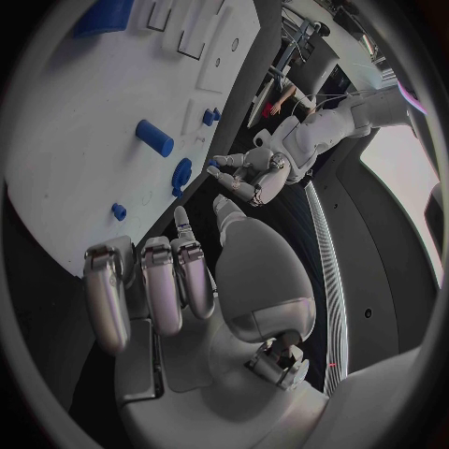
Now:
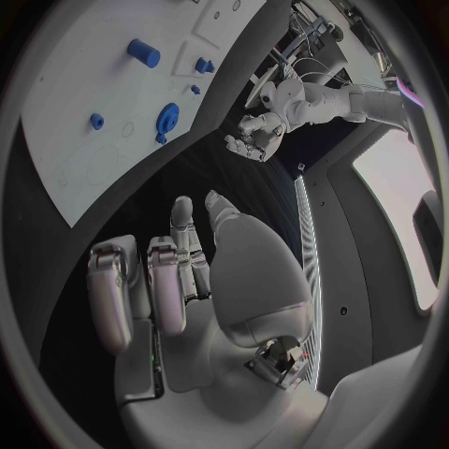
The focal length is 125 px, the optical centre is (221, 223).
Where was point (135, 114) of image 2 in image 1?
[152, 184]
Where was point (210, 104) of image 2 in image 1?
[217, 142]
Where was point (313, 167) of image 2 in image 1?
[321, 170]
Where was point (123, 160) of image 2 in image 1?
[145, 223]
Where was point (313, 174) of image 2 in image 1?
[322, 177]
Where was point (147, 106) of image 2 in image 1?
[162, 171]
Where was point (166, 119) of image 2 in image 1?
[180, 175]
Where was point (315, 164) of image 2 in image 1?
[323, 166]
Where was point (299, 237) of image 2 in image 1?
[316, 244]
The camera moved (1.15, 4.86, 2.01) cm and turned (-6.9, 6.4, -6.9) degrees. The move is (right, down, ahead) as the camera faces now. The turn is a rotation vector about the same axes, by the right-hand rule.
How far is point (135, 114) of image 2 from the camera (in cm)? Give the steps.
In image 1: (152, 184)
Lens distortion: too large to triangulate
Estimated depth ≈ 13.6 cm
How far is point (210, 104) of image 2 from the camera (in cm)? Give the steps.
In image 1: (217, 142)
Lens distortion: too large to triangulate
Estimated depth ≈ 37.3 cm
